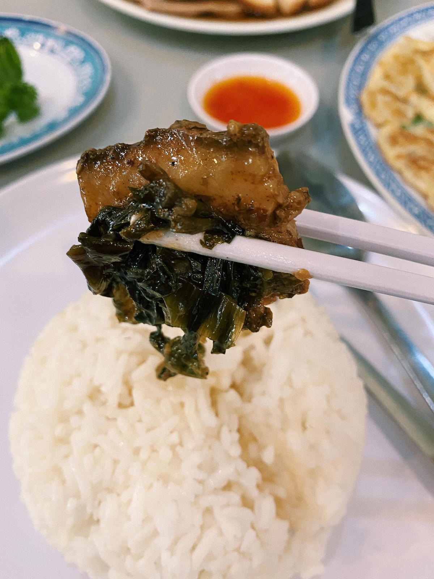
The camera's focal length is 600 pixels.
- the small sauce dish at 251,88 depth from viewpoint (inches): 14.7
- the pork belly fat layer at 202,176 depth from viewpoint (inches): 5.6
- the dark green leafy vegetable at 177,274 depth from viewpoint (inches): 6.0
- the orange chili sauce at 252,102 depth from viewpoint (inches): 14.2
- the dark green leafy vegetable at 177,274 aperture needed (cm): 3.4
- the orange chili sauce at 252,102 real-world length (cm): 5.9
